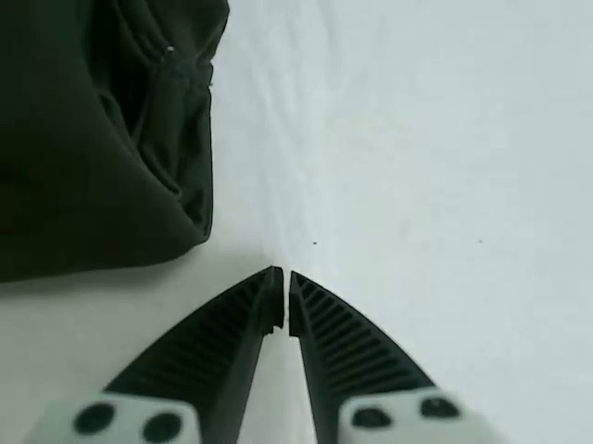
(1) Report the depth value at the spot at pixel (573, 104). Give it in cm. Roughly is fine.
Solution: approximately 15 cm
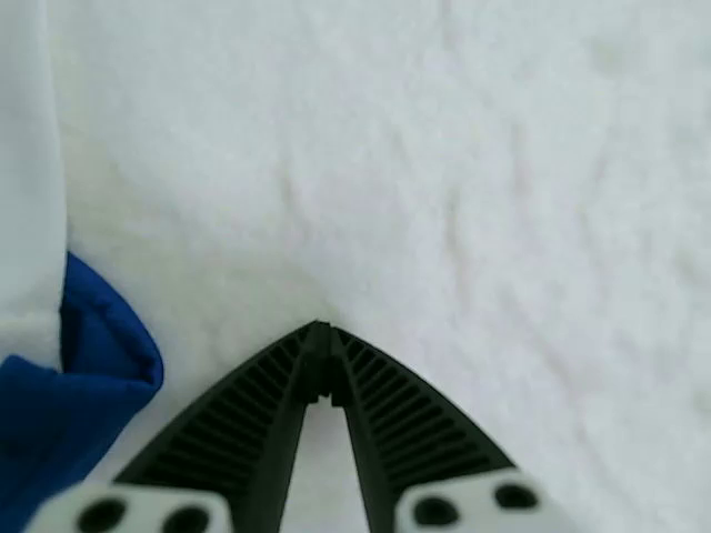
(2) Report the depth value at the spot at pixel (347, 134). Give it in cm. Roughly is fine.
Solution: approximately 12 cm
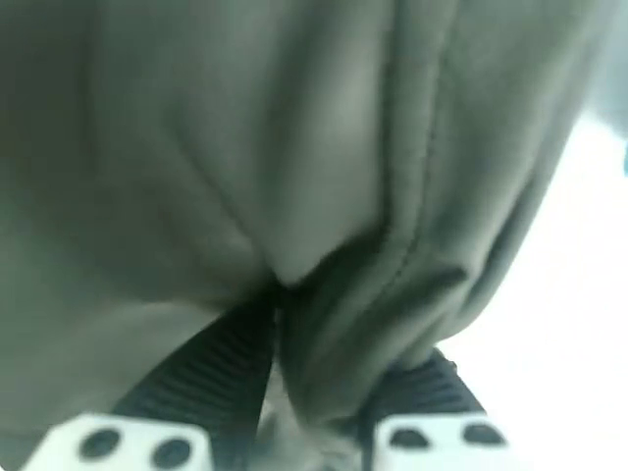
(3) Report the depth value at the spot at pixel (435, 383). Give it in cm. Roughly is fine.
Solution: approximately 9 cm
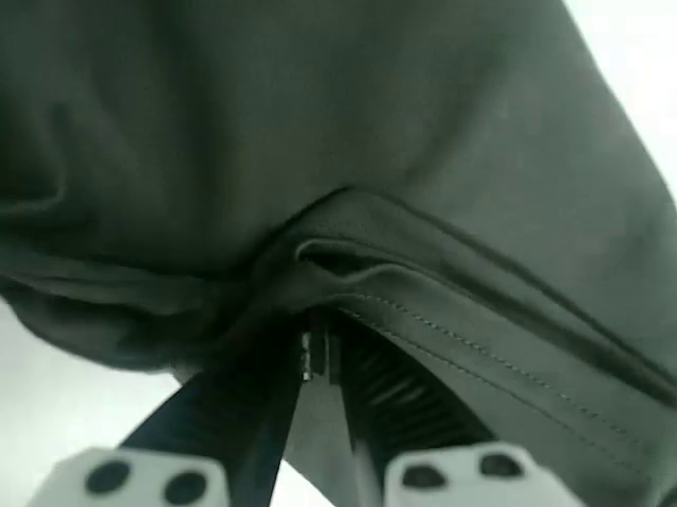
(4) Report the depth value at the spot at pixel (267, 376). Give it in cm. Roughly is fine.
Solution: approximately 10 cm
